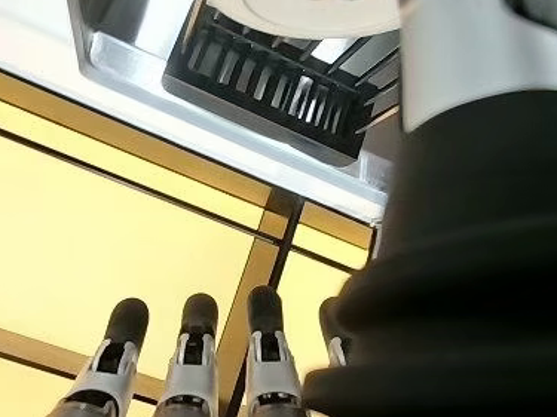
Which is nearer in depth, pixel 119,45 or pixel 189,163?
(a) pixel 189,163
(b) pixel 119,45

b

In this picture, how far from the camera is pixel 205,94?
(a) 18 cm
(b) 8 cm
(c) 38 cm

c

pixel 388,55 or pixel 92,318 nearer to camera
(a) pixel 388,55
(b) pixel 92,318

a

At what distance from the camera does pixel 331,169 appear?
(a) 47 cm
(b) 23 cm

a

how far pixel 318,138 from pixel 331,169
(a) 10 cm
(b) 3 cm
(c) 2 cm
(d) 6 cm

d

Is the separation between pixel 318,138 and the camera under 100 cm?
(a) No
(b) Yes

b

